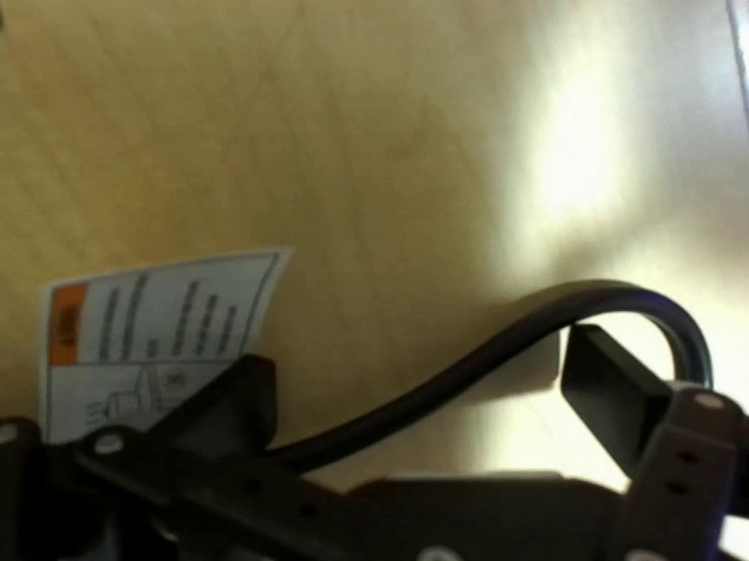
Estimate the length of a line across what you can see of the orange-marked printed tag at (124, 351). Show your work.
Actual size: about 4.8 cm
Opposite edges: (42, 365), (259, 330)
Apparent size = sqrt((259 - 42)^2 + (365 - 330)^2) = 220 px
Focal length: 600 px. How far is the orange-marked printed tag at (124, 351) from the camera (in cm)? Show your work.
Distance from the camera = focal length * actual size / apparent size = 600 * 4.8 / 220 = 13.1 cm
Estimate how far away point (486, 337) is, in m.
0.16
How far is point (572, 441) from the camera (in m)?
0.17
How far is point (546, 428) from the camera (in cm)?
17.2
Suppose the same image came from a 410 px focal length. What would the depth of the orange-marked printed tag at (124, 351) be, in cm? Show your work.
Distance from the camera = focal length * actual size / apparent size = 410 * 4.8 / 220 = 8.9 cm
